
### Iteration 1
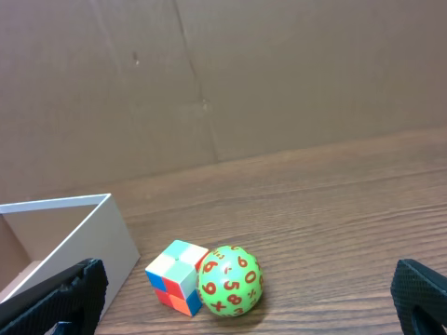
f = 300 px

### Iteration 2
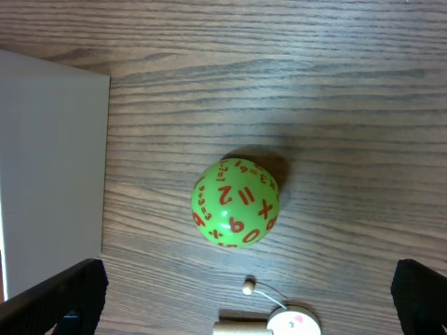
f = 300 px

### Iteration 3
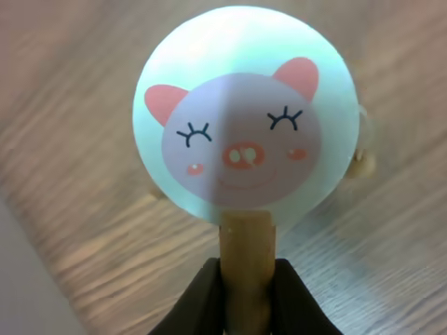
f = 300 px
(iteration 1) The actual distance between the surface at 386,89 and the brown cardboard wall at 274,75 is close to 0.21 metres.

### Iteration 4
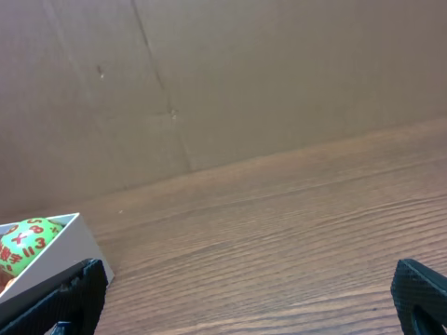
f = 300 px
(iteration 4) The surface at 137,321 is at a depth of 0.33 metres.
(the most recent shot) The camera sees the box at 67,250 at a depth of 0.34 metres.
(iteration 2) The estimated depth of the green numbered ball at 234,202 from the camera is 0.19 metres.
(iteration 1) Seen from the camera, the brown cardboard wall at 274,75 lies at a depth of 0.56 metres.
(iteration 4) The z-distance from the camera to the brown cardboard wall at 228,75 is 0.56 metres.
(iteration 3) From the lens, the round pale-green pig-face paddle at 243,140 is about 0.07 metres away.
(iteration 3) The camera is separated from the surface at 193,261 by 0.22 metres.
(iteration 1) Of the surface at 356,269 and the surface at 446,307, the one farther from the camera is the surface at 356,269.
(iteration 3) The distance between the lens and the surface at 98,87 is 0.20 metres.
